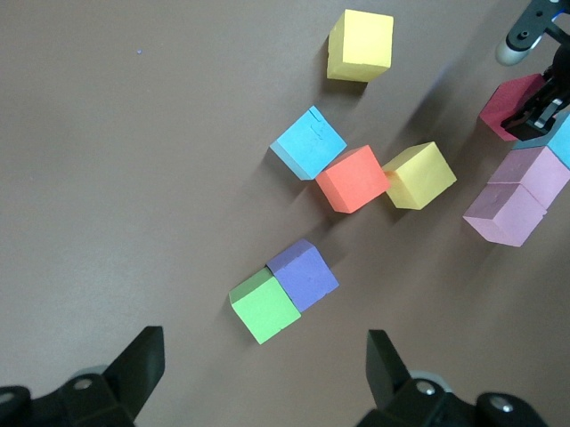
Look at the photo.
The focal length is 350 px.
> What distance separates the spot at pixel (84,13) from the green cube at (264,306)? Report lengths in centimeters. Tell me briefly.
About 39.8 cm.
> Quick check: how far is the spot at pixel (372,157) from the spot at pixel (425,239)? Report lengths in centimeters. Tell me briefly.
Roughly 16.7 cm in a straight line.
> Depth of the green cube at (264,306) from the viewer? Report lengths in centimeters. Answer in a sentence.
I'd estimate 40.1 cm.
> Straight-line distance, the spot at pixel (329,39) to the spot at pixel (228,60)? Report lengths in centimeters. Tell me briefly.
Around 13.4 cm.
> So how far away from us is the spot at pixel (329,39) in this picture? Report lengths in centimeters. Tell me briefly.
About 44.4 cm.
